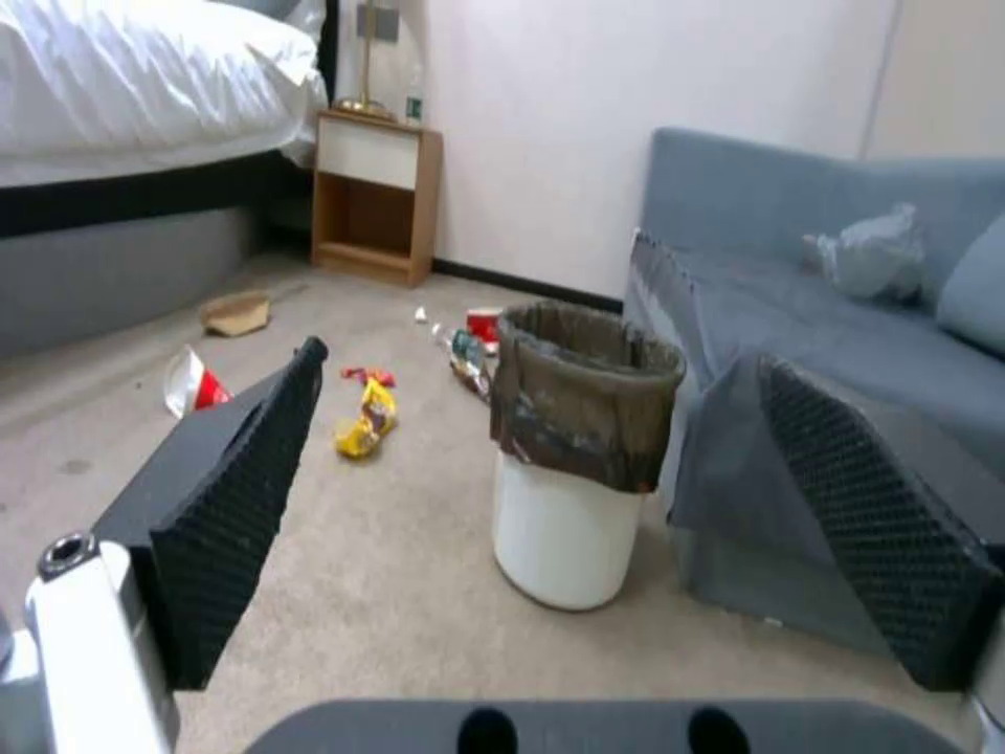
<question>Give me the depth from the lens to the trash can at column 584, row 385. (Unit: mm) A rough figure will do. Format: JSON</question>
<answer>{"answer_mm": 570}</answer>
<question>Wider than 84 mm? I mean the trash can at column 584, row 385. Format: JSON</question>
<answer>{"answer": true}</answer>
